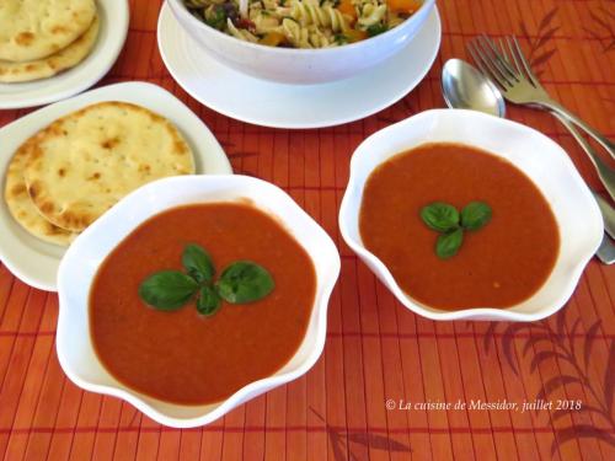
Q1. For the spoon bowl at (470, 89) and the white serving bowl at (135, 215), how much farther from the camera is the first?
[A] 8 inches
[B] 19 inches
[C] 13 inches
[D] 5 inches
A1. D

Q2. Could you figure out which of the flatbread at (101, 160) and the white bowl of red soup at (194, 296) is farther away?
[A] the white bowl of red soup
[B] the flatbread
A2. B

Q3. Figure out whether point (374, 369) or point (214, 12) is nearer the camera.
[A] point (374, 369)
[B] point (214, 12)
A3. A

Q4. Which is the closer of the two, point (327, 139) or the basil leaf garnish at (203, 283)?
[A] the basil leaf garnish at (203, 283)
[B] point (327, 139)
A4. A

